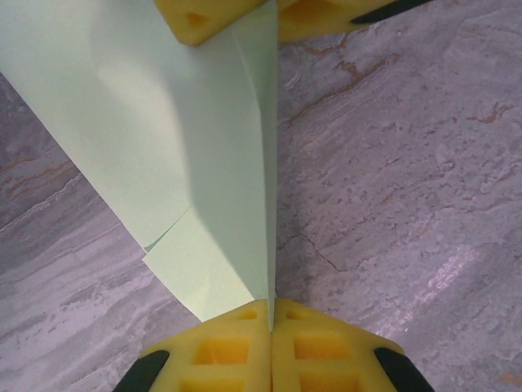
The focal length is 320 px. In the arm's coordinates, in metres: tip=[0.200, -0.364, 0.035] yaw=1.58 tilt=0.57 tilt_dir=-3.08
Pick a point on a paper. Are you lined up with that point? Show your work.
Paper: at (163, 147)
Spot straight below the gripper: (271, 303)
Gap right in the image ≈ -0.039 m
Gap up in the image ≈ 0.056 m
Image right, in the arm's axes = (cos(yaw), sin(yaw)) = (cos(1.58), sin(1.58)) = (-0.009, 1.000)
Image up, in the arm's axes = (-sin(yaw), cos(yaw)) = (-1.000, -0.009)
Move = gap right × image right + gap up × image up = -0.039 × (-0.009, 1.000) + 0.056 × (-1.000, -0.009) = (-0.056, -0.040) m
New position = tip + move = (0.200, -0.364) + (-0.056, -0.040) = (0.144, -0.404) m
Length of the move = √((-0.056)² + (-0.040)²) = 0.069 m
Lined up (within 0.02 m)? 0.069 ≥ 0.02, so no
